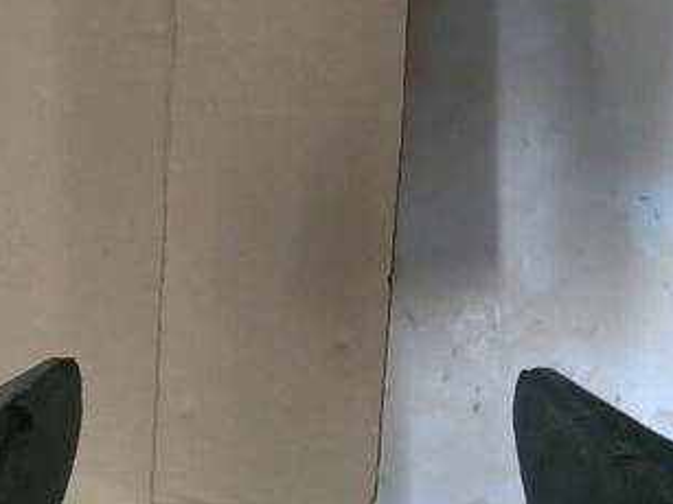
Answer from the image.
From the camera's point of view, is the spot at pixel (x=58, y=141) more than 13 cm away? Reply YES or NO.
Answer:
YES
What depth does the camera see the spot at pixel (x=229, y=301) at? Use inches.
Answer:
It's 7.2 in away.
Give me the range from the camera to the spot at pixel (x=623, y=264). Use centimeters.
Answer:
It's 20.3 cm away.
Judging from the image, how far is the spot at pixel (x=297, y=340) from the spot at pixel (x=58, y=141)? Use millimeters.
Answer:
They're about 76 mm apart.
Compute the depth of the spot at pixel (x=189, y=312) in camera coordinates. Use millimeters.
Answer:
Somewhere near 188 mm.
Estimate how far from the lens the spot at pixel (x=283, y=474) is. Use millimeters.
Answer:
Roughly 177 mm from the viewpoint.
